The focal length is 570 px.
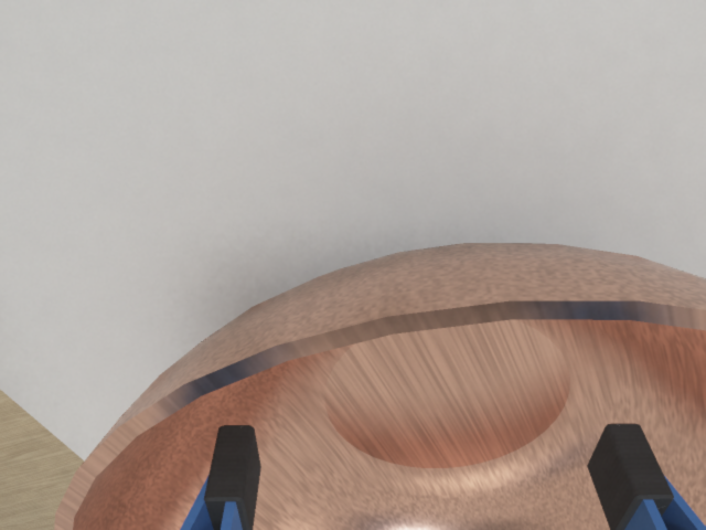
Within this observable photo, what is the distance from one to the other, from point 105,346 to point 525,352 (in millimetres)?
108

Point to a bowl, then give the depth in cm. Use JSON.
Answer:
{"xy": [423, 395], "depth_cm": 15.4}

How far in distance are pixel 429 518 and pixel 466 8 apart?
151 mm

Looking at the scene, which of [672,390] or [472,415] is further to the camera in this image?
[472,415]

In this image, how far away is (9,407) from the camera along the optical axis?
4.141ft

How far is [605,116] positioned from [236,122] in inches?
2.79

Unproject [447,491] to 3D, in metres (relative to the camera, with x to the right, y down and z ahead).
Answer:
(0.030, 0.072, 0.180)

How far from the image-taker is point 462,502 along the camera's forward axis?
180mm

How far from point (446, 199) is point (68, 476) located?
1603 mm

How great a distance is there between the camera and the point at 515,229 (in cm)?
12.5

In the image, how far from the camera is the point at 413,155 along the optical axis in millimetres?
113

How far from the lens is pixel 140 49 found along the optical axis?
0.330 ft

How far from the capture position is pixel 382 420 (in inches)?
6.31

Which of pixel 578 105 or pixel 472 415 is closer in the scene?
pixel 578 105

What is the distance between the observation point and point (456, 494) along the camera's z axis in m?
0.180

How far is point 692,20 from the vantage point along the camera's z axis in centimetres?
9.8

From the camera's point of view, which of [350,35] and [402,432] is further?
[402,432]

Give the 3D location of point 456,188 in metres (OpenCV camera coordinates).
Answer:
(0.022, -0.016, 0.118)
